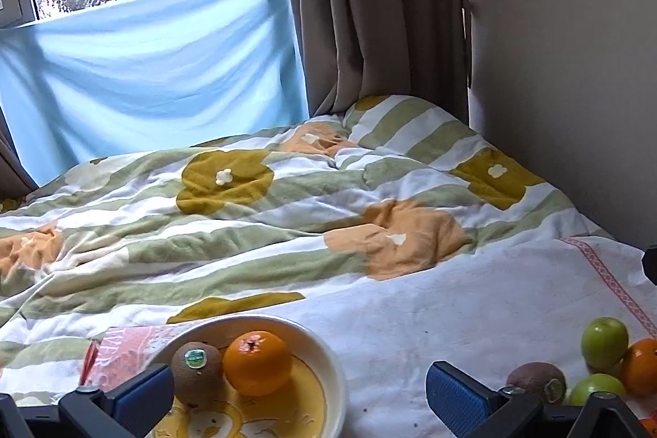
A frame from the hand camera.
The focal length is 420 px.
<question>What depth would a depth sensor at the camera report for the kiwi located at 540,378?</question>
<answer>Maybe 30.7 centimeters.</answer>
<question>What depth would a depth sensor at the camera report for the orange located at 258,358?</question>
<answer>Maybe 35.4 centimeters.</answer>
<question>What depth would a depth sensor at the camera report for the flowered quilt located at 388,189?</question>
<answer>Maybe 94.6 centimeters.</answer>
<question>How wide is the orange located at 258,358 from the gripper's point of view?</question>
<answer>Best guess: 6.1 centimeters.</answer>
